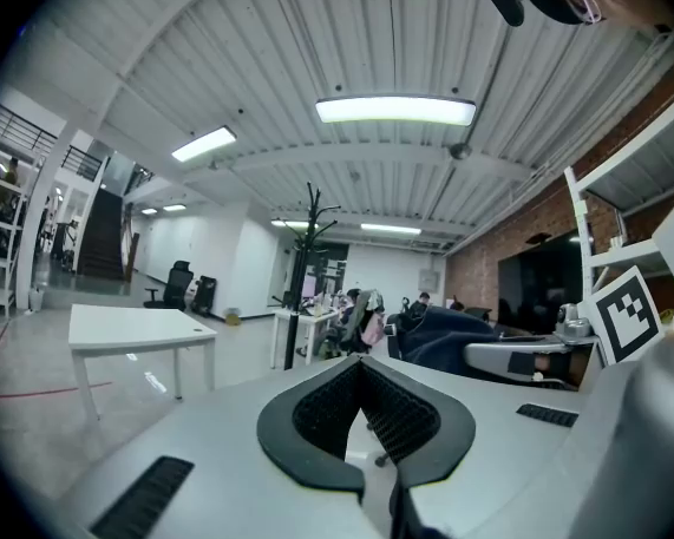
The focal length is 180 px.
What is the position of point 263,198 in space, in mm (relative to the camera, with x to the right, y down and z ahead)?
(-1611, -1534, 3655)

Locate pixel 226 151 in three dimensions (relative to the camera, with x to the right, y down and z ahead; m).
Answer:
(-1.787, -1.845, 2.322)

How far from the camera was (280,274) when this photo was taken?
5296 millimetres

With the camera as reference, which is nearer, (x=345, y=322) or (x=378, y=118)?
(x=378, y=118)

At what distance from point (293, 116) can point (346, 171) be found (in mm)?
1148

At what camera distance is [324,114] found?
121.0 cm

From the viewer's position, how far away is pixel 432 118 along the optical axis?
99.1cm

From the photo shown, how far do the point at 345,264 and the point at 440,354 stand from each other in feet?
16.50

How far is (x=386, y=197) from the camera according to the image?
120.74 inches

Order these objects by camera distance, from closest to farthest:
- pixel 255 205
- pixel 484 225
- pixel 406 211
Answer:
pixel 484 225 < pixel 406 211 < pixel 255 205

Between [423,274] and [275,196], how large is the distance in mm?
4246

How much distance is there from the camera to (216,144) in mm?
1617

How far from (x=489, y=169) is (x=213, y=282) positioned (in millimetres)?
5298

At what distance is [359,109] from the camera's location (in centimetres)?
109.1

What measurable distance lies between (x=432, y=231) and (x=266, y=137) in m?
4.04

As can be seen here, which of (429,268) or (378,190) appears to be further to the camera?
(429,268)

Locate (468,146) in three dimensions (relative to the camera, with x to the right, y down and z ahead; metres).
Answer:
(1.142, -1.115, 1.158)

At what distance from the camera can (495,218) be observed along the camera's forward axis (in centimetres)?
207.0

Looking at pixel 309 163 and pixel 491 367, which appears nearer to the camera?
pixel 491 367

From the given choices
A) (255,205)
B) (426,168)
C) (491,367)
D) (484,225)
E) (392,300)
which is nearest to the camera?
(491,367)

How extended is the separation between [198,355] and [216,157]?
3051 mm

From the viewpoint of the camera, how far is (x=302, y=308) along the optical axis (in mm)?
2287

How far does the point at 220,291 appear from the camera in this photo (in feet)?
12.16
